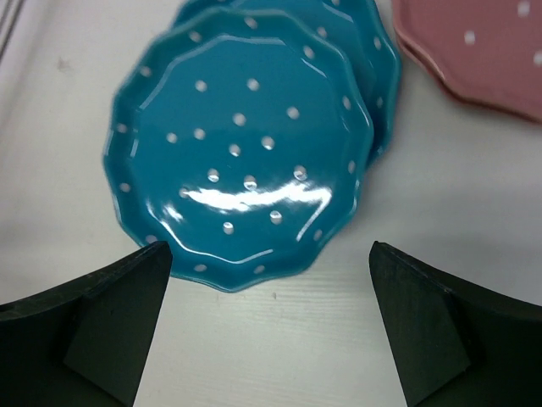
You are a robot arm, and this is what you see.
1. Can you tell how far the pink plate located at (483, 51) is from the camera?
19.3 centimeters
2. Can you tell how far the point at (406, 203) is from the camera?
23.7 centimeters
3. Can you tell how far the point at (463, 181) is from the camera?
22.6 centimeters
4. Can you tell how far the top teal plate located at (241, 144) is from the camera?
23.8 centimeters
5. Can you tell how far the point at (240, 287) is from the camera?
22.2 centimeters
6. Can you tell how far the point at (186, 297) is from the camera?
29.6 centimeters
